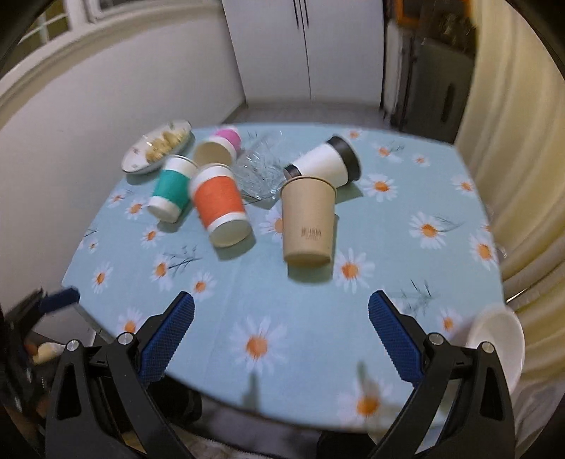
Pixel <375, 123> or pixel <315, 219>: which one is farther away from the camera?
pixel <375, 123>

What distance is pixel <102, 275> from the camera at?
approx. 28.5 centimetres

Which of pixel <155, 312> and pixel <372, 183> is the camera farther from?
pixel <372, 183>

Which object, pixel <327, 156> or pixel <382, 171>, has more distance to the camera?
pixel <382, 171>

